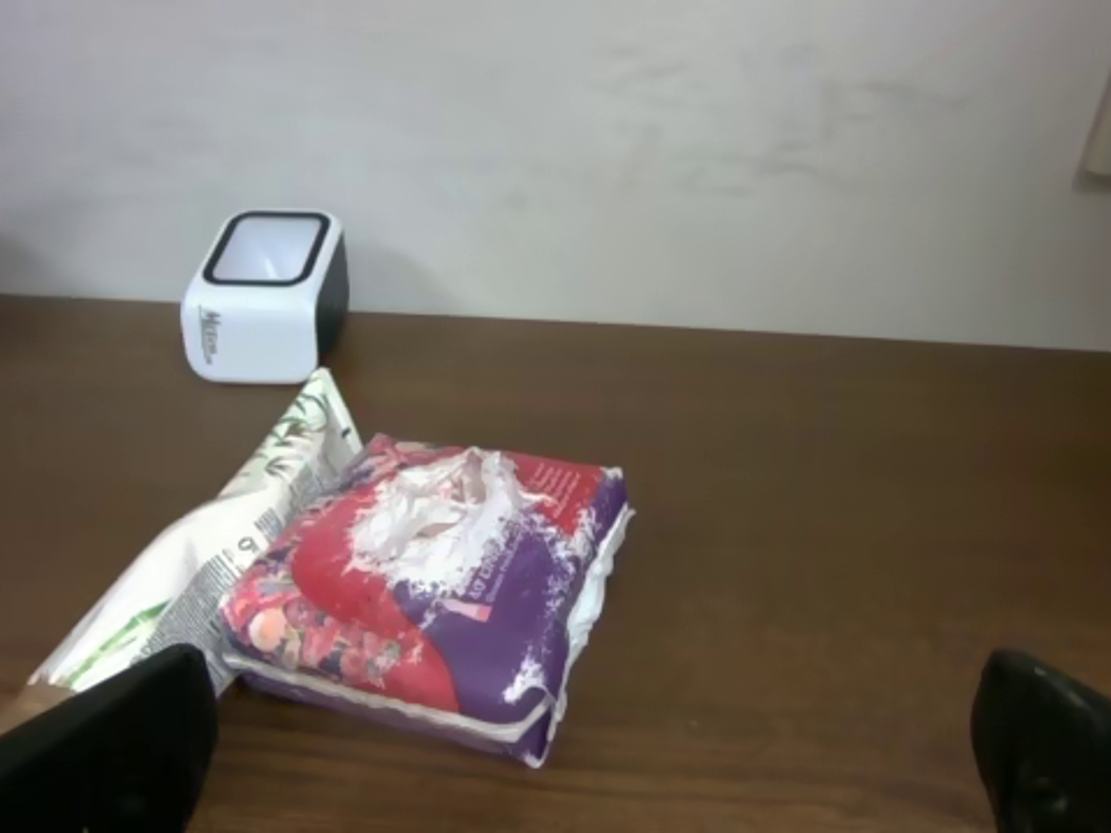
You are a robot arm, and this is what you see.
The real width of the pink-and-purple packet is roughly 0.125 metres.
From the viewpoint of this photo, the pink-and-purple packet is 0.260 metres away.
